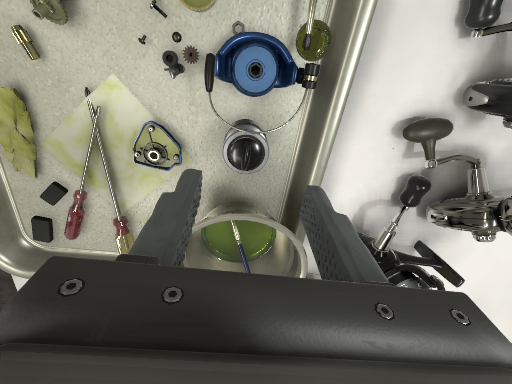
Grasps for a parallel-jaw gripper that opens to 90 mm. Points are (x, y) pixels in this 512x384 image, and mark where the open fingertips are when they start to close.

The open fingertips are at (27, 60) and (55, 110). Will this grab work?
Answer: No

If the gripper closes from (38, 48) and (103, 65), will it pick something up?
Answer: No

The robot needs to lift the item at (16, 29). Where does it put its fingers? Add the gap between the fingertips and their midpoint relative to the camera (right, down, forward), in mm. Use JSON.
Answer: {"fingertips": [[10, 8], [45, 74]], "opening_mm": 44, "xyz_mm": [-172, -113, 194]}

